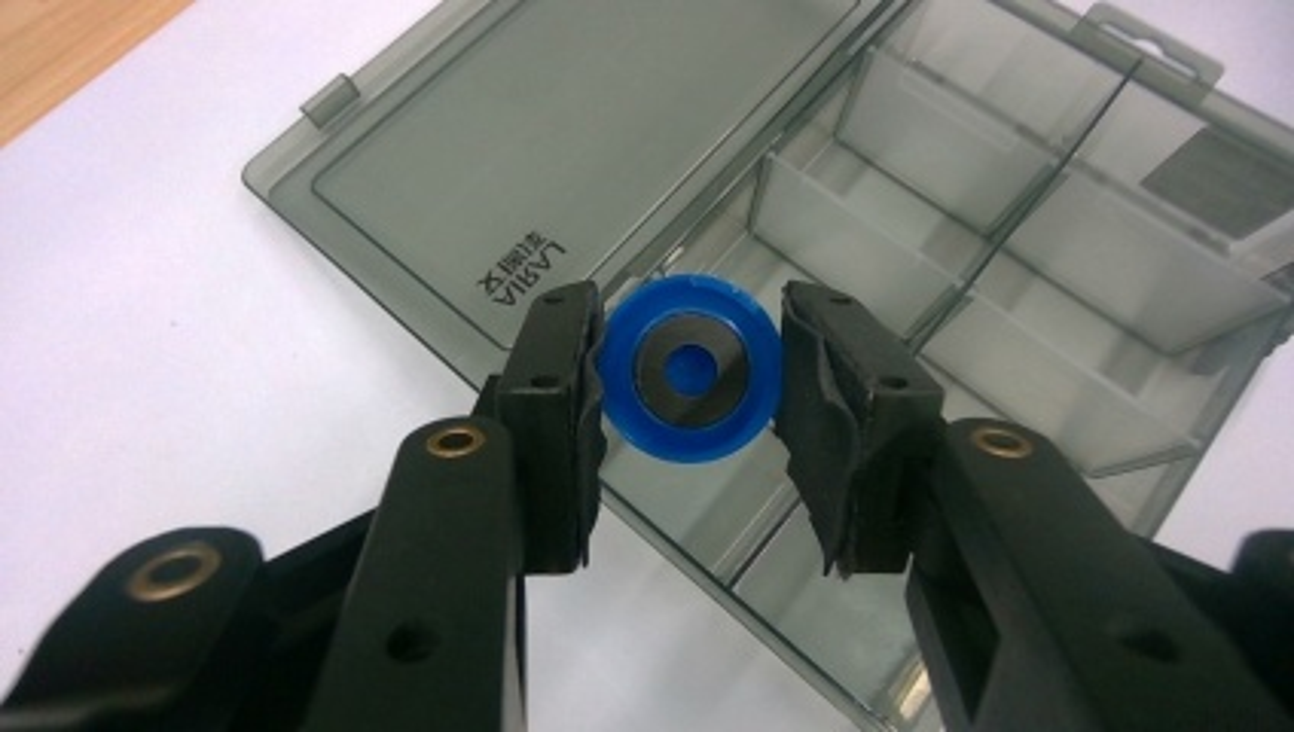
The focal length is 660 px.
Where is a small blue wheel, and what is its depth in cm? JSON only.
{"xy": [688, 364], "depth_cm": 9.4}
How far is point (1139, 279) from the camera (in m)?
0.186
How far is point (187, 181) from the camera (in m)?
0.231
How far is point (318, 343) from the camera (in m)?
0.209
